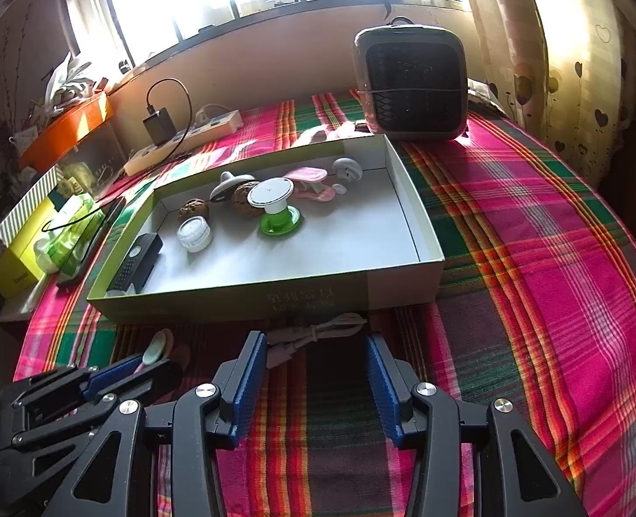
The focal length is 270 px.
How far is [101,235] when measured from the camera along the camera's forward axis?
272 millimetres

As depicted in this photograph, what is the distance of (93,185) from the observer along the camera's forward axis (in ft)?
1.428

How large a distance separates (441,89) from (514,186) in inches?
4.60

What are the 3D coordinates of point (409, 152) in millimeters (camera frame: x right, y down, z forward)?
(94, -110, 252)

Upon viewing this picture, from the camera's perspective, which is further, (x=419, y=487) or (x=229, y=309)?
(x=229, y=309)

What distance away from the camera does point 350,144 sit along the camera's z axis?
0.713 ft

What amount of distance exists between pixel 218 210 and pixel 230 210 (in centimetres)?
1.5

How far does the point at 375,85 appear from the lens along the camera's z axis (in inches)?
8.84

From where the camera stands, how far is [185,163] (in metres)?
0.360

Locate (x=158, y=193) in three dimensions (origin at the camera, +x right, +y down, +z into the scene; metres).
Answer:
(-0.171, -0.072, 0.247)

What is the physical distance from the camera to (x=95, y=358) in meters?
0.156

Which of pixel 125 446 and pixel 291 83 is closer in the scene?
pixel 125 446

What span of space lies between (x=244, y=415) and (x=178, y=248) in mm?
185

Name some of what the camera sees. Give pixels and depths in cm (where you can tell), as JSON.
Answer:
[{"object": "white coiled cable", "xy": [315, 334]}, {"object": "box", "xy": [402, 279], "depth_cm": 12.3}, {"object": "charger", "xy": [159, 127], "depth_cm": 39.5}, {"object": "grey heater", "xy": [411, 83], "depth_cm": 21.2}]

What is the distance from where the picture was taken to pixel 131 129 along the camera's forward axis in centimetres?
50.3

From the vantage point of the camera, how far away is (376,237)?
180 mm

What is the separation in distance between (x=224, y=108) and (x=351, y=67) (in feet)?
0.920

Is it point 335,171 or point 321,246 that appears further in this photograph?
point 335,171
